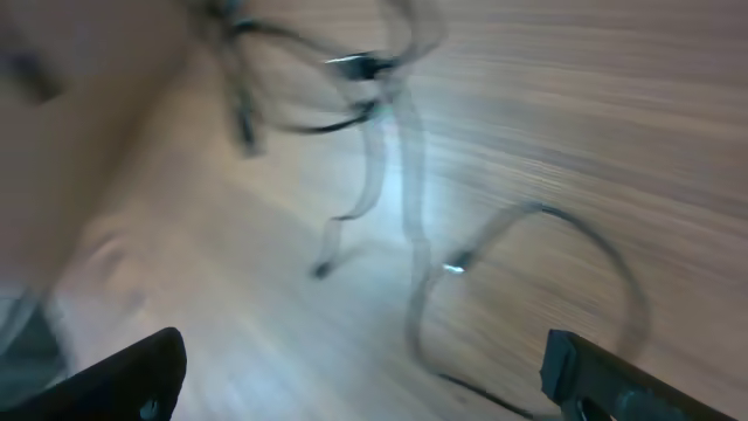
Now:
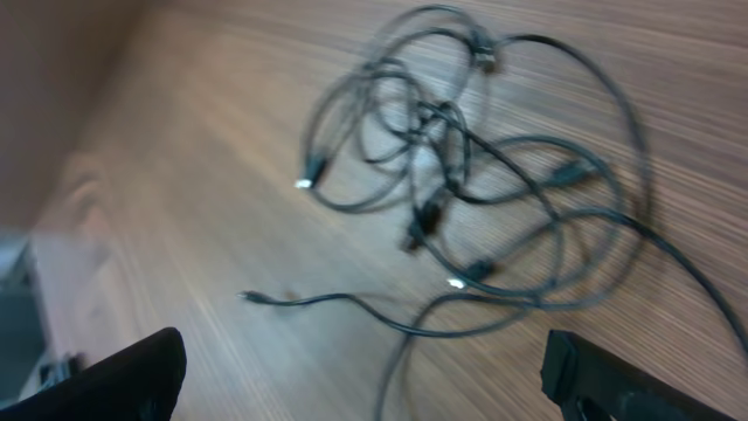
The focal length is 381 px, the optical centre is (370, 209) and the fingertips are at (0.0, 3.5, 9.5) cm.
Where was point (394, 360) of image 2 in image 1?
[411, 326]
